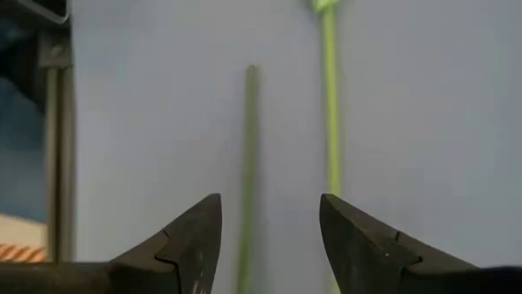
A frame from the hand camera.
Carrying the dark green stalk at <249, 175> to the lighter stalk at <331, 104> means a horizontal move to the right in the frame.
Vertical direction of the lighter stalk at <331, 104> from the dark green stalk at <249, 175> in the frame: up
